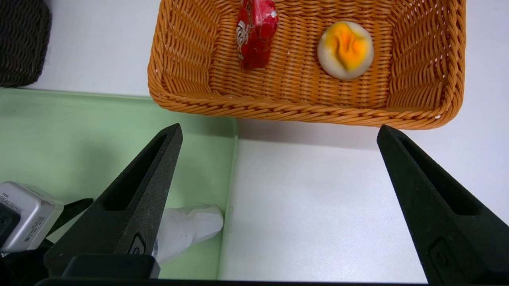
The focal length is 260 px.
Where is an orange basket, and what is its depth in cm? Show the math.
Location: (302, 113)
Endpoints: (148, 65), (465, 65)
Span in the image = 465 - 148 = 317 px
Actual span ~ 29.6 cm
Depth = focal length * actual span / span in the image = 260 * 29.6 / 317 = 24.3 cm
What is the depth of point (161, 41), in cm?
26.8
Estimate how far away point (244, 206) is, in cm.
31.4
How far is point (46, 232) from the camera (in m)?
0.202
